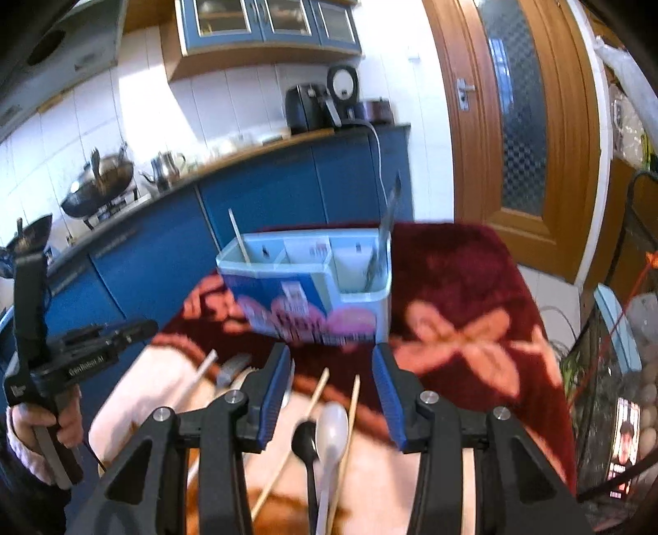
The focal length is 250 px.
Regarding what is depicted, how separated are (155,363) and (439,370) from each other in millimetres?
387

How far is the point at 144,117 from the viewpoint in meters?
0.71

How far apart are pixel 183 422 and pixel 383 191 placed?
54.41 inches

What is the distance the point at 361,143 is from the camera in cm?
104.9

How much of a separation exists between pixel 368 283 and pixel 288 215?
0.70m

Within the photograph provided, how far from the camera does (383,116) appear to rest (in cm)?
116.2

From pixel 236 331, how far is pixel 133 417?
0.21 metres

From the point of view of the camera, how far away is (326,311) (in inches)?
9.92

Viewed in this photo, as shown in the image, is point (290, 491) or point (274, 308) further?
point (274, 308)

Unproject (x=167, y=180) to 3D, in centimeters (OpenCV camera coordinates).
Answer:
(-69.3, -45.2, 85.2)

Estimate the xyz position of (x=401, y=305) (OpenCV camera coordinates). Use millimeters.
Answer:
(93, 25, 320)

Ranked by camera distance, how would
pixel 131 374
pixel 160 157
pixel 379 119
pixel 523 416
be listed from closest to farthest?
pixel 523 416
pixel 131 374
pixel 160 157
pixel 379 119

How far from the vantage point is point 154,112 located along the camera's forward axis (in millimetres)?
738

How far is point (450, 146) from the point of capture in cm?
114.8

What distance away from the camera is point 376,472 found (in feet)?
0.53

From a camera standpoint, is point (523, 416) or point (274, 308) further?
point (274, 308)

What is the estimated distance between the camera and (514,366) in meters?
0.20
